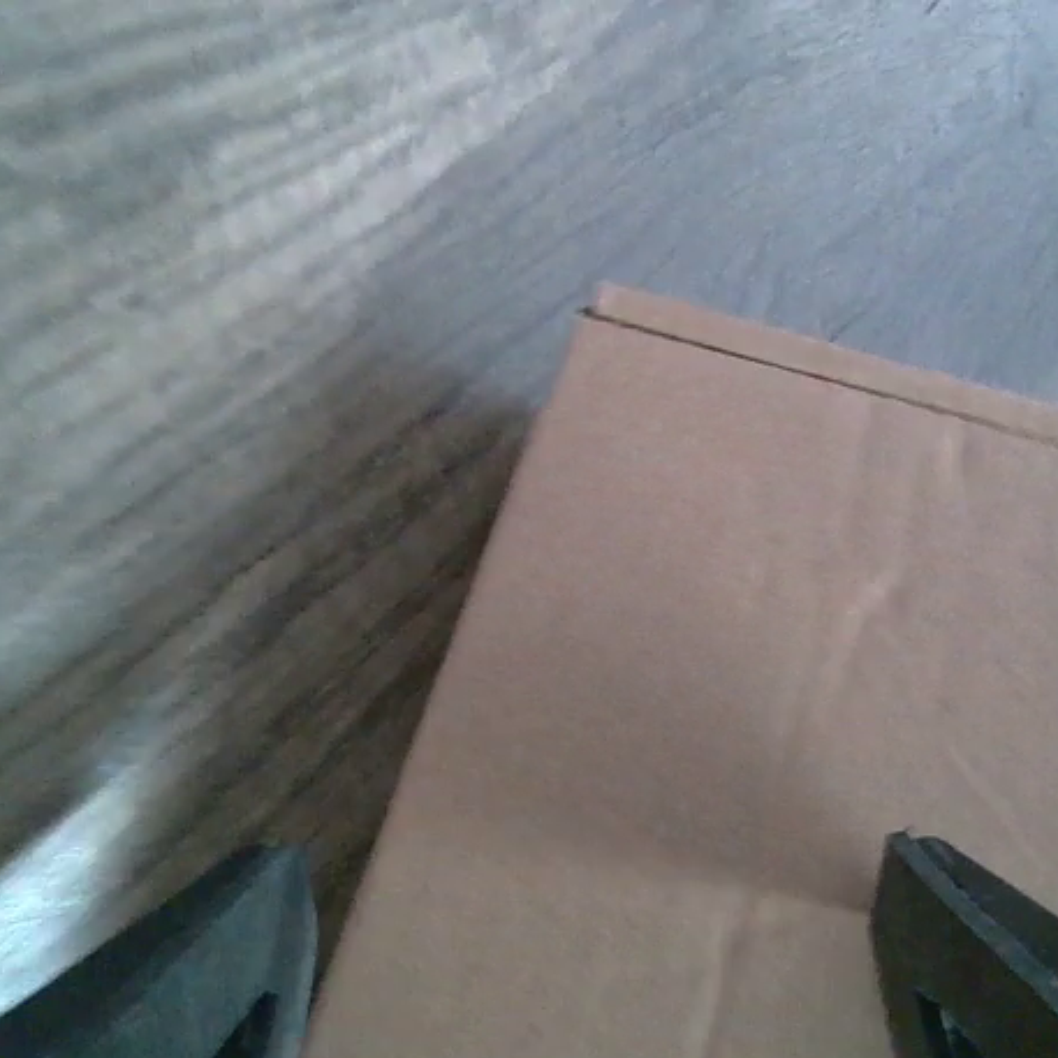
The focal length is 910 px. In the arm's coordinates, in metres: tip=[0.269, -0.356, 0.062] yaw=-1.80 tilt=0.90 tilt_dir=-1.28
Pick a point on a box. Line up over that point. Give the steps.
Box: pixel (813, 600)
Where the gripper would land: (554, 880)
Offset right in the picture ≈ 0.031 m
Offset up in the picture ≈ 0.030 m
Picture right, in the arm's axes = (cos(yaw), sin(yaw)) = (cos(-1.80), sin(-1.80)) = (-0.227, -0.974)
Picture up, in the arm's axes = (-sin(yaw), cos(yaw)) = (0.974, -0.227)
Move = offset right * picture right + offset up * picture up = 0.031 * (-0.227, -0.974) + 0.030 * (0.974, -0.227) = (0.022, -0.037) m
Goal = tip + move = (0.269, -0.356) + (0.022, -0.037) = (0.291, -0.393) m
Distance to move = sqrt(0.022^2 + (-0.037)^2) = 0.043 m
Lined up to begin with (within 0.02 m)? 0.043 >= 0.02, so no
